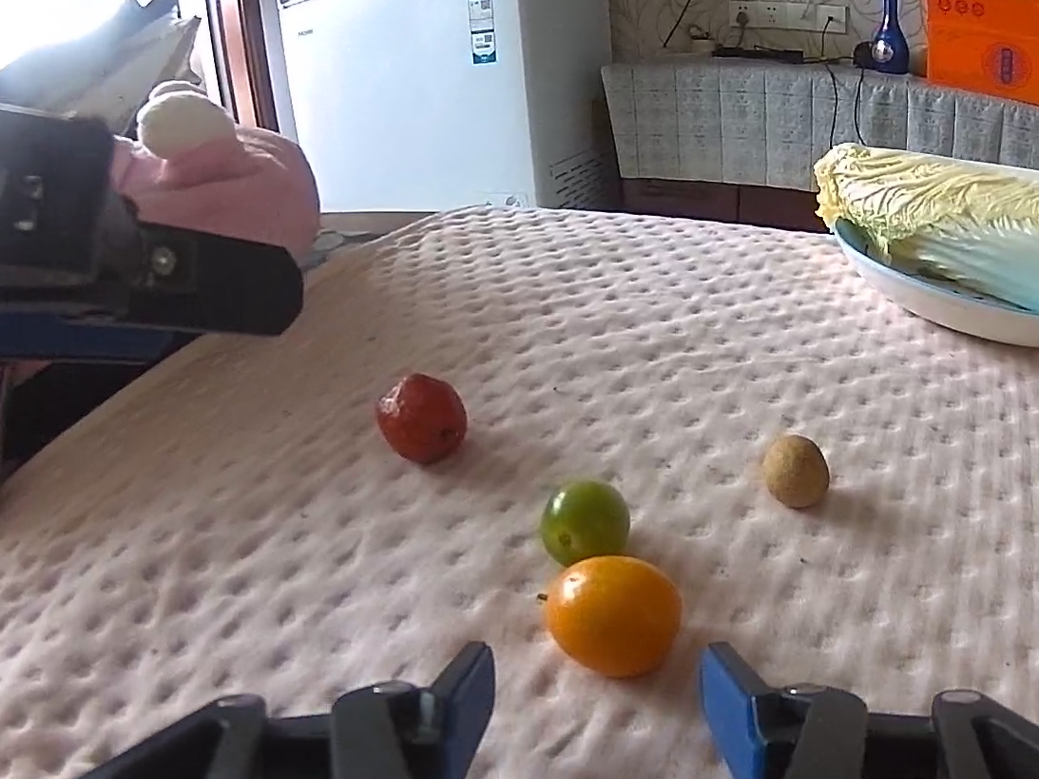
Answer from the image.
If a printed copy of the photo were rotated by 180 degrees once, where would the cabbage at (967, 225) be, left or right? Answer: Left.
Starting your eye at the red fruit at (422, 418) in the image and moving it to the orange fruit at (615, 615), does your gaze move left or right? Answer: Right.
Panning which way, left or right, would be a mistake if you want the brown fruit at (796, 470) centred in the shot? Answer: Left.
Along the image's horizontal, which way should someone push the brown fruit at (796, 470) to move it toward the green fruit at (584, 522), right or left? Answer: Left.
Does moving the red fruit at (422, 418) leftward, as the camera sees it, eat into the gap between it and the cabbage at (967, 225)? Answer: No.
